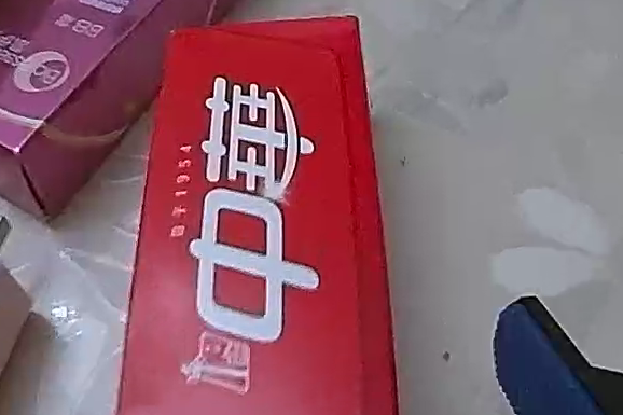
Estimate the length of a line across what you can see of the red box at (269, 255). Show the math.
Real span ≈ 4.6 cm
Opposite edges: (135, 261), (384, 251)
Apparent span = √((384 - 135)² + (261 - 251)²) = 249 px
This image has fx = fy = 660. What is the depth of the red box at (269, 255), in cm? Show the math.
Distance = focal length × real span / apparent span = 660 × 4.6 / 249 = 12.2 cm
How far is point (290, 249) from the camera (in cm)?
12.0
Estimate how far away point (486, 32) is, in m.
0.204
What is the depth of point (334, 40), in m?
0.157
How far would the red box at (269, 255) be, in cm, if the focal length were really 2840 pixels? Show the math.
Distance = focal length × real span / apparent span = 2840 × 4.6 / 249 = 52.5 cm
